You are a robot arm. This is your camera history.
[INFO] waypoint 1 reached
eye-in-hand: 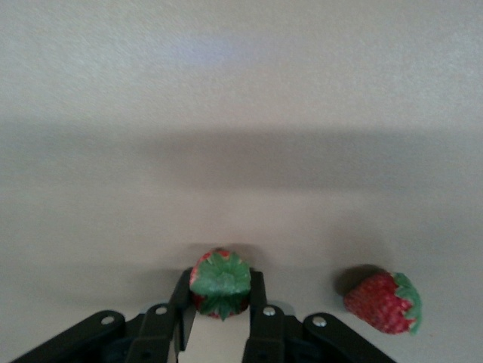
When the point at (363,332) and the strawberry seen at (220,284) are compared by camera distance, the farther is the point at (363,332).
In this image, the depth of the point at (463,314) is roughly 17.1 cm.
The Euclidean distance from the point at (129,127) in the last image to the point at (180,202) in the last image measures 4.3 cm.
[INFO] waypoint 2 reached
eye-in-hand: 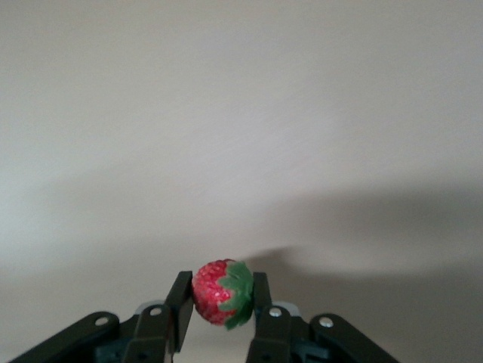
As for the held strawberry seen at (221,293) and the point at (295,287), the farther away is the point at (295,287).
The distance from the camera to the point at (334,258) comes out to 18.6 cm.
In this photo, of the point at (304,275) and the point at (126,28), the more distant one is the point at (126,28).
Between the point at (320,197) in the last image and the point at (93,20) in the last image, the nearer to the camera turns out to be the point at (320,197) in the last image.
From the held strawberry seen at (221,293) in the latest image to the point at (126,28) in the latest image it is 20.7 cm.
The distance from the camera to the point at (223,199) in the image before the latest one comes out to 14.7 cm.
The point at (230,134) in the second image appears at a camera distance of 20.1 cm.
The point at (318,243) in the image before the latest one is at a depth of 15.5 cm.
